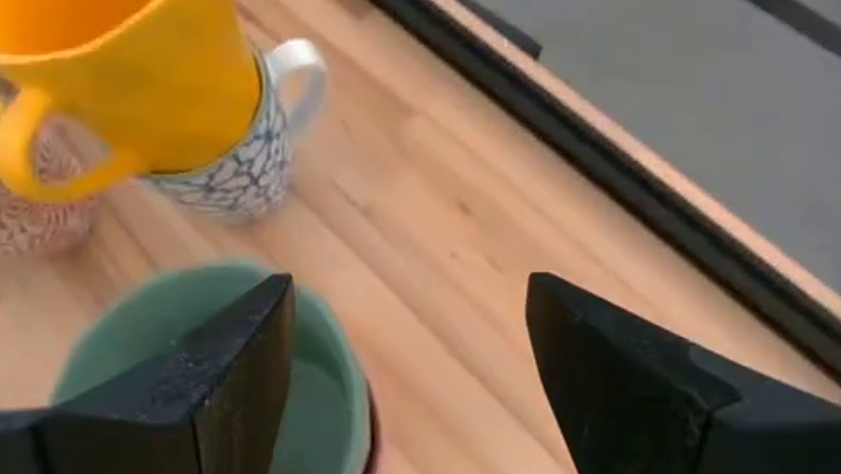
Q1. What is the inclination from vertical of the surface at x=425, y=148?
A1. 90°

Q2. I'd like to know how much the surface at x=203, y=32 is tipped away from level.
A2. 89°

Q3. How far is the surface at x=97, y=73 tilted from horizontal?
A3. 86°

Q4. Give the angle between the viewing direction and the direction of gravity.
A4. 15°

